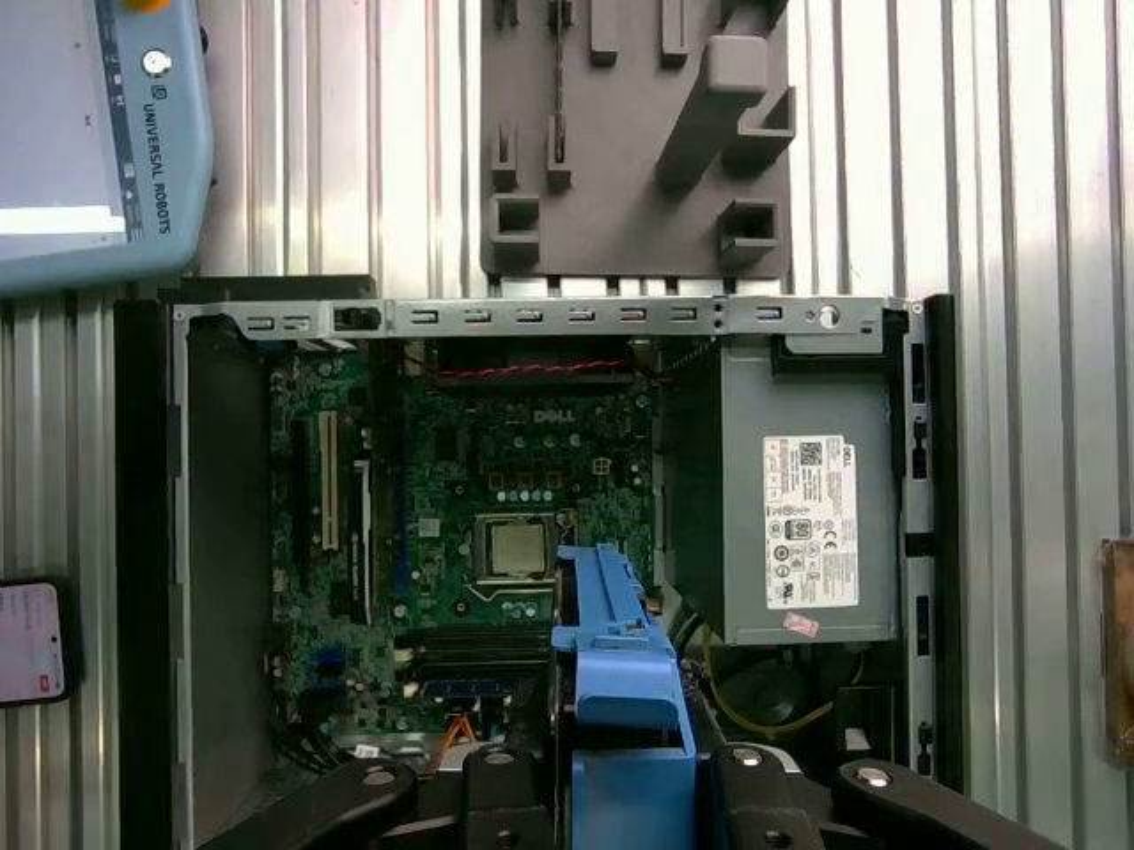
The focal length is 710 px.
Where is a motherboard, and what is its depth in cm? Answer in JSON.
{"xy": [505, 514], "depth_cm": 44.5}
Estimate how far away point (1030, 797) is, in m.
0.480
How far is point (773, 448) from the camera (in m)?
0.316
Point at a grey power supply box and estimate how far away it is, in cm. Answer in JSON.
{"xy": [807, 514], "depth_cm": 31.6}
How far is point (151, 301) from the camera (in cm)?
29.0
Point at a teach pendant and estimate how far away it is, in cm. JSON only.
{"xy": [89, 124], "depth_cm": 42.2}
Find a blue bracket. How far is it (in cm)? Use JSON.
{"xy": [612, 673], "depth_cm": 13.2}
